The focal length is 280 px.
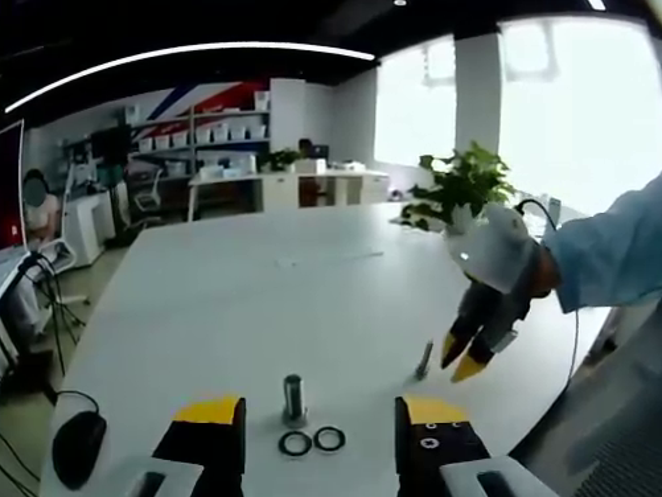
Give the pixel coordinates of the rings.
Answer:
(327, 448)

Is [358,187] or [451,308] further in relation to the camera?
[358,187]

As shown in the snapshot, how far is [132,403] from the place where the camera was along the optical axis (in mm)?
254

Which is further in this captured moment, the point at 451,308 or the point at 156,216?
the point at 156,216

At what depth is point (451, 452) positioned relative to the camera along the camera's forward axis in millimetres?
62

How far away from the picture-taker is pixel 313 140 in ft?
17.539

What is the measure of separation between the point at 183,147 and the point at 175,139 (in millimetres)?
236

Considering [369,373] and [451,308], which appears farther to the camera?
[451,308]

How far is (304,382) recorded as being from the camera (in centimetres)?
33.2

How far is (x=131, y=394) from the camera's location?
26.7cm

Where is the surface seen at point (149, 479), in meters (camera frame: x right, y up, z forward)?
(-0.046, -0.058, 0.041)

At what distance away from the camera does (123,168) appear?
9.808 feet

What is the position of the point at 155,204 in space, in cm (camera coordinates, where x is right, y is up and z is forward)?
(-268.0, 74.6, 366.4)

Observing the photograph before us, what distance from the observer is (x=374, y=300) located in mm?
534

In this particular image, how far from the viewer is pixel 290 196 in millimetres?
3009

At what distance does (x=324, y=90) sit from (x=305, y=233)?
530.4 centimetres

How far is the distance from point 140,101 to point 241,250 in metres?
5.622

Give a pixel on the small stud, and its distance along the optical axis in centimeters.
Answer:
(423, 358), 33.2 centimeters

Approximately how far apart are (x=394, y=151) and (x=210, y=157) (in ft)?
10.542
